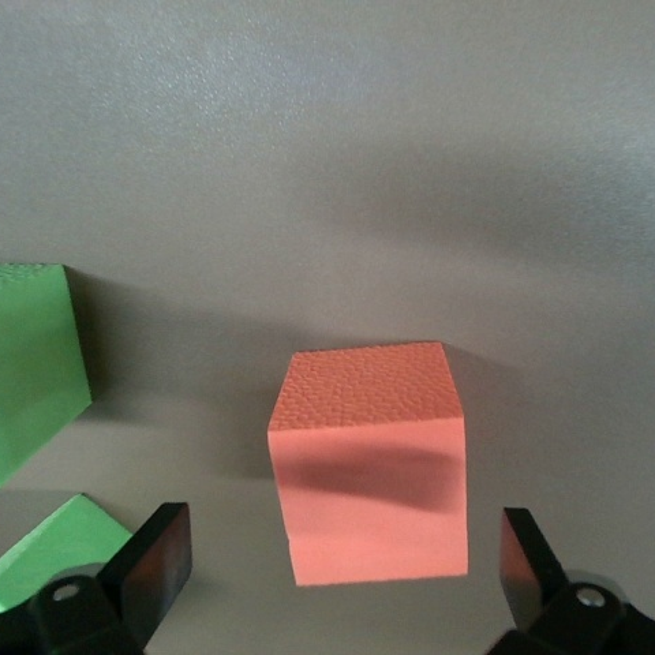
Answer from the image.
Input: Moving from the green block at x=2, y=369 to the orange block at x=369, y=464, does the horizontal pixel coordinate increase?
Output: Yes
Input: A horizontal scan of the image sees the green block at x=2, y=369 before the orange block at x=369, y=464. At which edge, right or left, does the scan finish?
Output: Right
